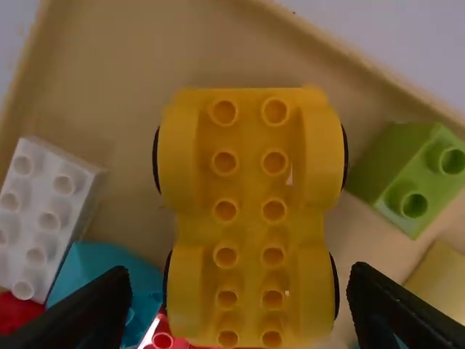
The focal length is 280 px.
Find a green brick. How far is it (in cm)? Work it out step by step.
Location: (410, 178)
Endpoints: (381, 212), (445, 128)
Span in the image = sqrt((445 - 381)^2 + (212 - 128)^2) = 106 px
Physical span ≈ 3.4 cm
Distance = focal length * physical span / span in the image = 280 * 3.4 / 106 = 9.0 cm
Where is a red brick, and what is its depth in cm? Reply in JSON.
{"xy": [164, 338], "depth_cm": 12.3}
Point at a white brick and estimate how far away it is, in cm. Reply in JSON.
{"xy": [43, 217], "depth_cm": 11.1}
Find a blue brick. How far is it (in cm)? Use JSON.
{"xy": [93, 263], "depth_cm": 11.0}
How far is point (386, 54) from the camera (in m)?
0.115
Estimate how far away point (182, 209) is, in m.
0.078
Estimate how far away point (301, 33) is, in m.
0.109
